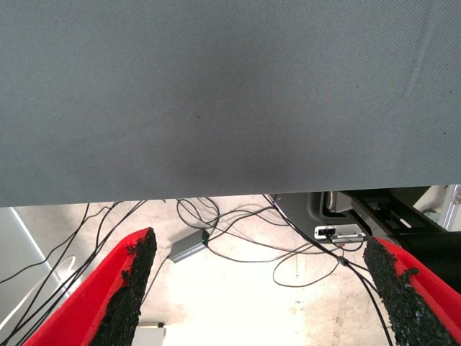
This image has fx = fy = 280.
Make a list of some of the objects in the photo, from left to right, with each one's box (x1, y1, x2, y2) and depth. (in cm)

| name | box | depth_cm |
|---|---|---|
| white power strip | [314, 224, 366, 244] | 96.6 |
| black metal frame | [343, 189, 461, 293] | 59.1 |

